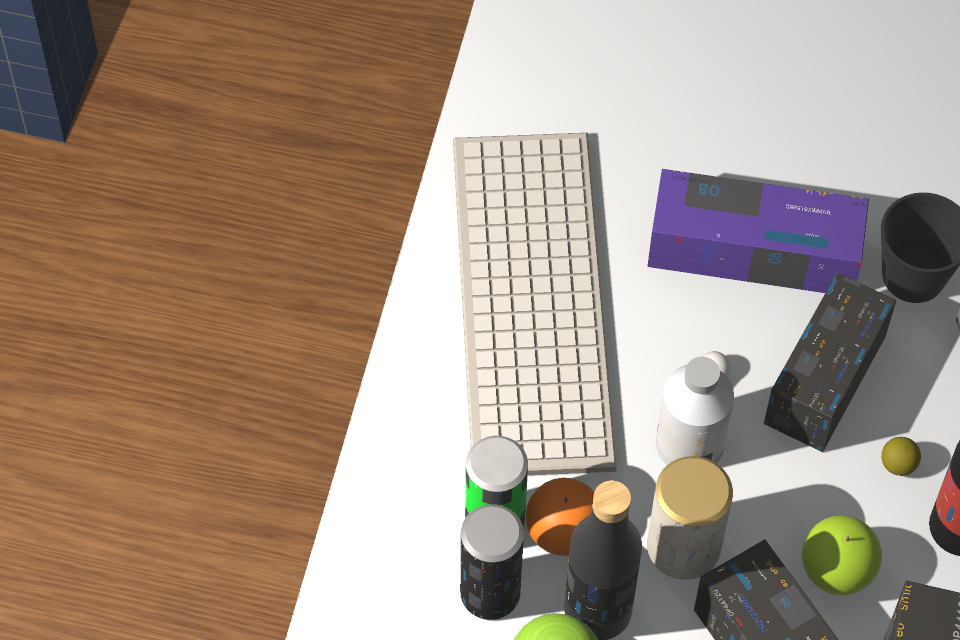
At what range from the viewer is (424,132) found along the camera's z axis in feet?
11.044

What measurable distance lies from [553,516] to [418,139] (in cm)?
112.3

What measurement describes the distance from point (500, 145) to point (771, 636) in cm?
57.9

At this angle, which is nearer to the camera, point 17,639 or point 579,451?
point 579,451

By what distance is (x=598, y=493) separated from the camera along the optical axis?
214.4 centimetres

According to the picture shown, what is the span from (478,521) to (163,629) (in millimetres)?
897

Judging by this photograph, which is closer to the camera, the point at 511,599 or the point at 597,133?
the point at 511,599

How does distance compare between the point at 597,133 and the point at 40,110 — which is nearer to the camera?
the point at 597,133

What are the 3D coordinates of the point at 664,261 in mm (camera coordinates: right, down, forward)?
(173, -55, 2498)

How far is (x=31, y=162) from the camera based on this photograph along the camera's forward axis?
3339mm

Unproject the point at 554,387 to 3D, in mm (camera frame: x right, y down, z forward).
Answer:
(68, 62, 2431)

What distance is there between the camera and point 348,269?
3269 millimetres

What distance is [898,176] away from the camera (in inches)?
100.96

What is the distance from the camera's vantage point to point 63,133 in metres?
3.334

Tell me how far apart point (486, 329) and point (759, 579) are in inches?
14.35

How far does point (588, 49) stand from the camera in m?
2.632

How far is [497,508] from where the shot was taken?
2243 mm
